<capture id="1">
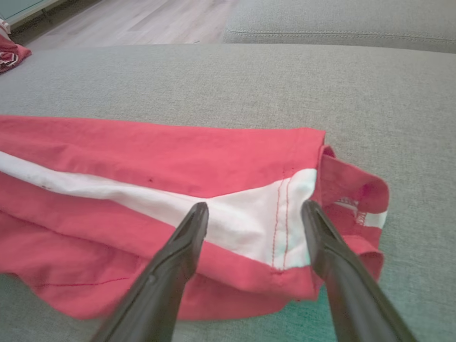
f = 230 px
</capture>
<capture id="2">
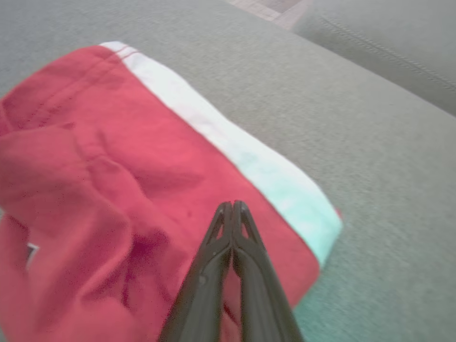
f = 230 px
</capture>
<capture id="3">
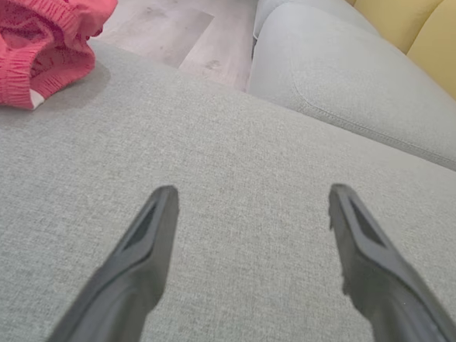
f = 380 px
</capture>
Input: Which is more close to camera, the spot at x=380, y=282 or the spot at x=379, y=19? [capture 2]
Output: spot at x=380, y=282
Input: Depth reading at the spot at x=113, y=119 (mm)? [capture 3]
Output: 308
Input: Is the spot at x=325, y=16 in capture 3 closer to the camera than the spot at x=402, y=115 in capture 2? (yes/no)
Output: No
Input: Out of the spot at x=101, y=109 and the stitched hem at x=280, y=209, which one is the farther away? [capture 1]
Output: spot at x=101, y=109
